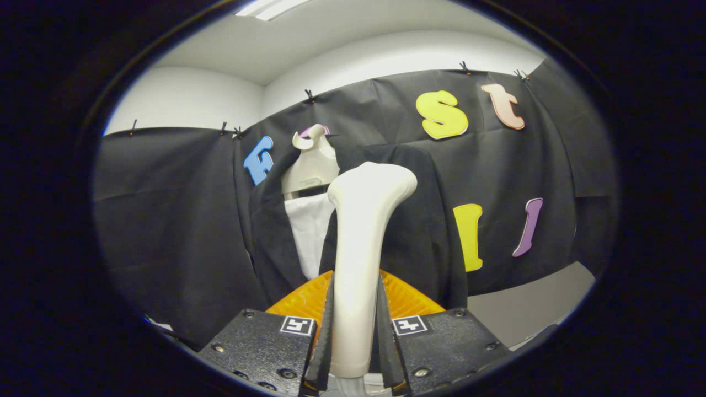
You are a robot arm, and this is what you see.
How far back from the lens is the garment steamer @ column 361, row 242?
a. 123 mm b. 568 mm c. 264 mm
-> a.
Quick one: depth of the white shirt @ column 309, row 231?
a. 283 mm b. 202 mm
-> a.
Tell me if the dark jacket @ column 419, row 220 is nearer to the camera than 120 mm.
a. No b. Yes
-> a.
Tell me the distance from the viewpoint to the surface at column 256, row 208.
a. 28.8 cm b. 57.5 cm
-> a.
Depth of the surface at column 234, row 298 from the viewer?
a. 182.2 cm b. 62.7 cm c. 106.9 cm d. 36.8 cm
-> b.
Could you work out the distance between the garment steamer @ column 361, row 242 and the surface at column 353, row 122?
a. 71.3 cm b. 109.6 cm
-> a.
